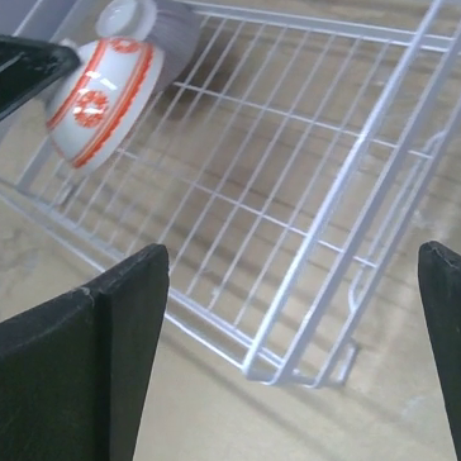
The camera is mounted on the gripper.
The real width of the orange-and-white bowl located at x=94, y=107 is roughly 5.5 cm.
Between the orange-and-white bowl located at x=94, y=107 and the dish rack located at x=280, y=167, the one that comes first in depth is the orange-and-white bowl.
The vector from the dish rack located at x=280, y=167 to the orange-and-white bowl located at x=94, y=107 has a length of 17.3 cm.
